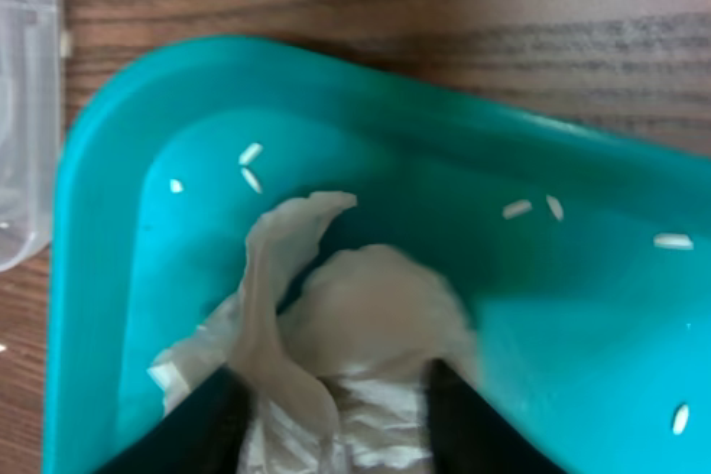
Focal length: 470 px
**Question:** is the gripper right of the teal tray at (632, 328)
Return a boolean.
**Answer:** False

